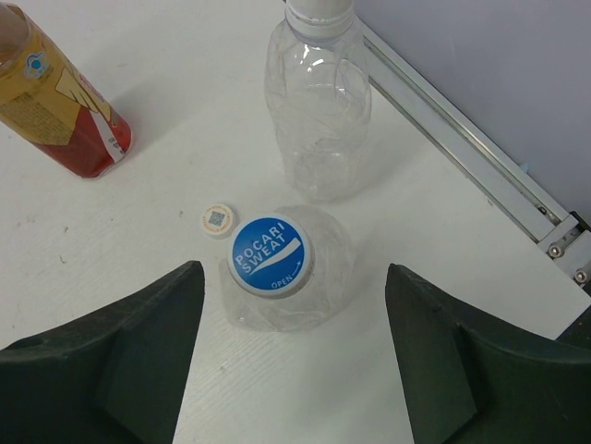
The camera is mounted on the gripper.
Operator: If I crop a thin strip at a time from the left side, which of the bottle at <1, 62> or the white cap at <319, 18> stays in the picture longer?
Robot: The white cap
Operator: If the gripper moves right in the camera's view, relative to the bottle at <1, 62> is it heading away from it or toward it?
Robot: Away from it
